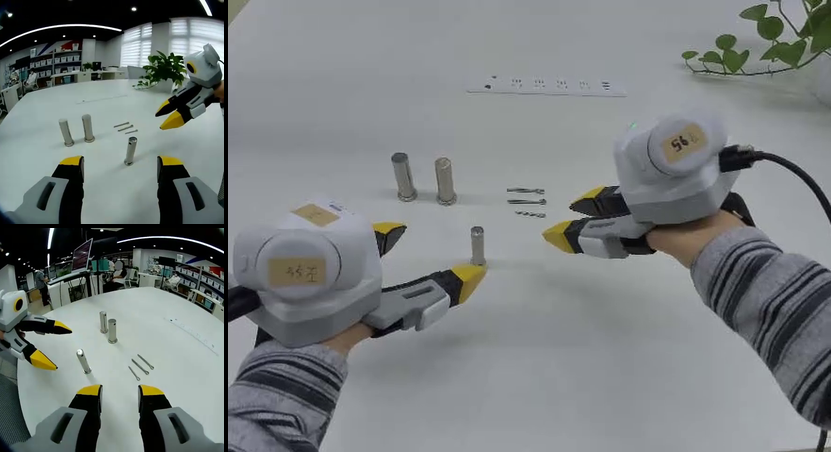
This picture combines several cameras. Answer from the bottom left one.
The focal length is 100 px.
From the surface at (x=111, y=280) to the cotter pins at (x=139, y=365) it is 2366 millimeters.
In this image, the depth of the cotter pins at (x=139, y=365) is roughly 208 millimeters.
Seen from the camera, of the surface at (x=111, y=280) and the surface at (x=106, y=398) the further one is the surface at (x=111, y=280).
